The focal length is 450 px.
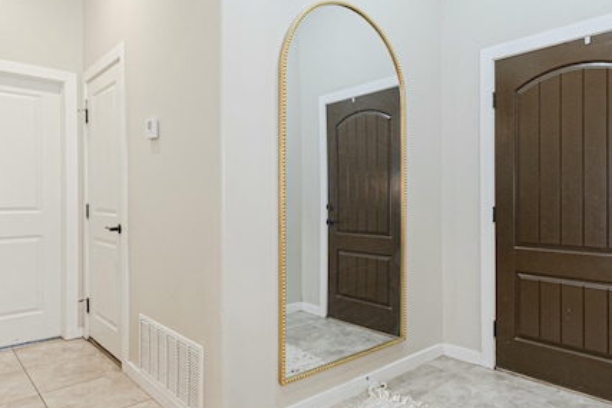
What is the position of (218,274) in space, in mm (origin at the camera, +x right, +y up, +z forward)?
(-387, -314, 2009)

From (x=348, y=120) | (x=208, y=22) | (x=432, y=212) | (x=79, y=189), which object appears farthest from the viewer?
(x=79, y=189)

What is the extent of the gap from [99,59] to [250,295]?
2320 millimetres

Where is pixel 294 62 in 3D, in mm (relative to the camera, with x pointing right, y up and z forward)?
(-54, 712, 2255)

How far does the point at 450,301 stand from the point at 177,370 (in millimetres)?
1869

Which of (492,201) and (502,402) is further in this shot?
(492,201)

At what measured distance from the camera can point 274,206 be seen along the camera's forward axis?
218 cm

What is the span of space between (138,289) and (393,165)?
1.76 m

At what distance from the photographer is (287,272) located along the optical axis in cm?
222

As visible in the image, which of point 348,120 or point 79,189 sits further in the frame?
point 79,189

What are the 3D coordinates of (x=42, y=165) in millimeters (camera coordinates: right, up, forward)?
(-2056, 301, 3581)

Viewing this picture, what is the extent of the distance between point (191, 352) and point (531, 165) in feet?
7.27

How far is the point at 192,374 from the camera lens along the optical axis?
2177mm

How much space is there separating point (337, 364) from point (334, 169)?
1.07m

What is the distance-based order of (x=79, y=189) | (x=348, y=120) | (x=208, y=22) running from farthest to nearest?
1. (x=79, y=189)
2. (x=348, y=120)
3. (x=208, y=22)

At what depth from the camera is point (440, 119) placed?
313 cm

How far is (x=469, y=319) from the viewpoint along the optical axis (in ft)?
9.86

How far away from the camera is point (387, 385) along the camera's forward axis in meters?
2.63

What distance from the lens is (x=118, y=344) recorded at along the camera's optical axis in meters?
3.07

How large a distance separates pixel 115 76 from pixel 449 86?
90.3 inches

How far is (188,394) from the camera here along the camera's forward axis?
2195 millimetres

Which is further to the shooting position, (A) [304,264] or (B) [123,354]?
(B) [123,354]

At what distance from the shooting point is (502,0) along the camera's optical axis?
112 inches
